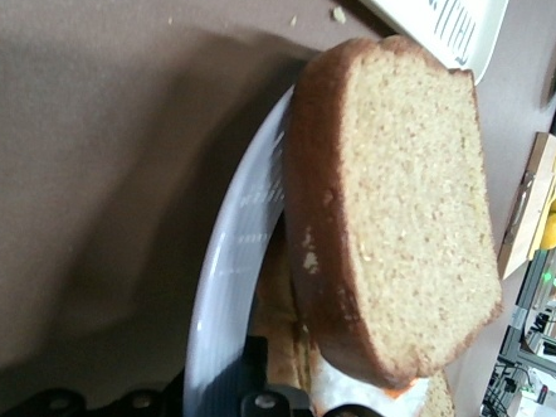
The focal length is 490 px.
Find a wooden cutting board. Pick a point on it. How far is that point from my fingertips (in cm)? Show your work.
Where the fingertips would meet: pixel (231, 382), depth ≈ 16.4 cm
Wooden cutting board: pixel (539, 189), depth ≈ 81.3 cm
Ahead = object depth - fingertip depth = 81.3 - 16.4 = 64.9 cm
Right of the fingertips ≈ 47.5 cm
Down from the fingertips ≈ -7.7 cm
Straight-line distance = √(ahead² + right² + down²) = √(64.9² + 47.5² + (-7.7)²) = 80.8 cm
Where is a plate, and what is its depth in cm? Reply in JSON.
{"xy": [250, 211], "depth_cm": 13.4}
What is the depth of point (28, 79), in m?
0.107
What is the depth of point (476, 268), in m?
0.195
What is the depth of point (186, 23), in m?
0.139
